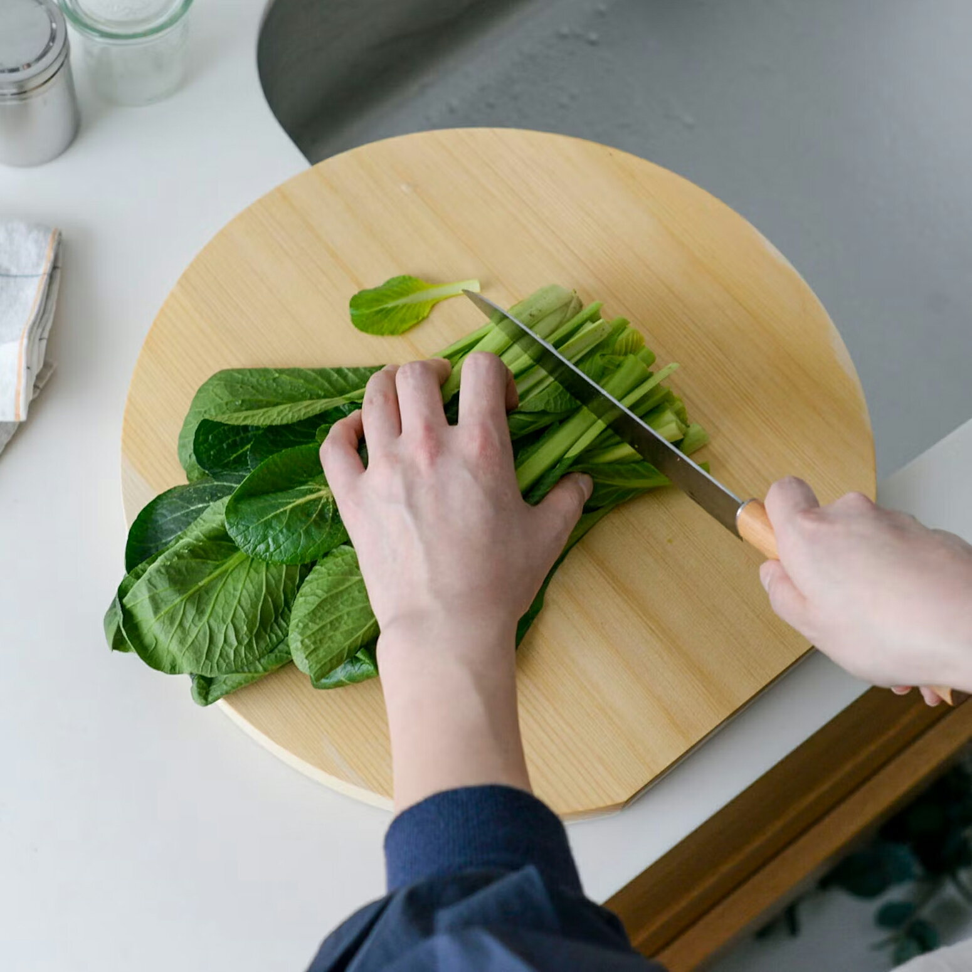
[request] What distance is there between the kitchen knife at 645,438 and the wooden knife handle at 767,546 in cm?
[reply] Around 9.6cm
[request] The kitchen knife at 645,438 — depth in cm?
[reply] Around 84.8cm
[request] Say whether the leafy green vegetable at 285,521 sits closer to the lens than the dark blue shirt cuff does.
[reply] Nope
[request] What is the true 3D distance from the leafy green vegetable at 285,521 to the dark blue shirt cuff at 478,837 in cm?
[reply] Around 23.9cm
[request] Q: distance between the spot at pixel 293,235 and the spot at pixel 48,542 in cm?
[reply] Around 21.6cm
